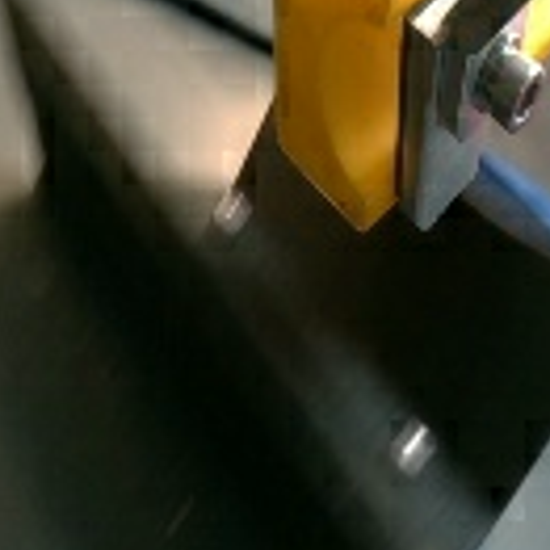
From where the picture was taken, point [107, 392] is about 136 millimetres away.
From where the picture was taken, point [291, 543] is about 124 millimetres away.
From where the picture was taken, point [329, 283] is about 207 millimetres away.
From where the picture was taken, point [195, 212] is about 198 millimetres away.
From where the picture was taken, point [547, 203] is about 400 millimetres away.
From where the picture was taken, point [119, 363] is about 144 millimetres away.
